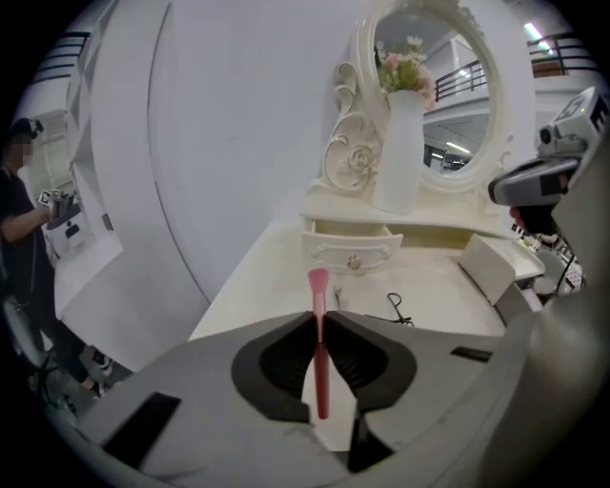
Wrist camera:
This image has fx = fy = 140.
<question>what's the real distance point column 321, row 336 to the pink makeup brush at pixel column 320, row 347
In cm, please. Answer 'unknown' if you can't see it.</question>
<answer>roughly 1.0 cm</answer>
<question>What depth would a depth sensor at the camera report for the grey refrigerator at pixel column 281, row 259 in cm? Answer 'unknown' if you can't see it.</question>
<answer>unknown</answer>
